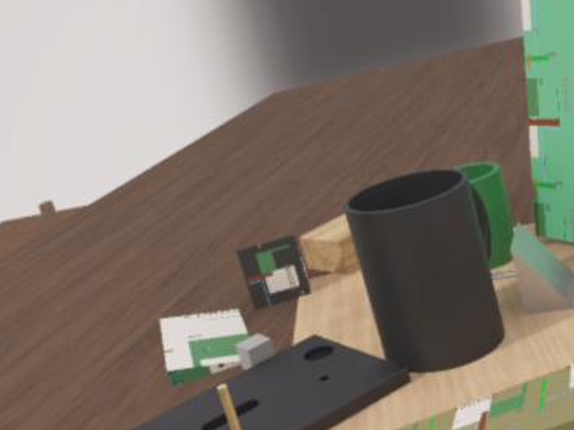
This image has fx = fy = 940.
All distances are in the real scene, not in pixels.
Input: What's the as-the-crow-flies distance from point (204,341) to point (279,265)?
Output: 8.6cm
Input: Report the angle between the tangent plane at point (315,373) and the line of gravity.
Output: 89 deg
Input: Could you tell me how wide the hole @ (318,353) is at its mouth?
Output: 2.0cm
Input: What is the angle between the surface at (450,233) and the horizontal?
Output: 90 deg
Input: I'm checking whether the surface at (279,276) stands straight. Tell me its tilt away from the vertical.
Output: 0 deg
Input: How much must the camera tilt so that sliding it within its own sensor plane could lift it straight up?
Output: 14 deg
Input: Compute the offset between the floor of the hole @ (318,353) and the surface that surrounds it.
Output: 0.4cm
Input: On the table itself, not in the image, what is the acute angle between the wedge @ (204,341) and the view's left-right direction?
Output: 80 deg
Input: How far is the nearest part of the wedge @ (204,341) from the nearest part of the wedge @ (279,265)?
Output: 1.2cm
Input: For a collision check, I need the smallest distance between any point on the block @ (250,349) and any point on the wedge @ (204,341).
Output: 0.5cm
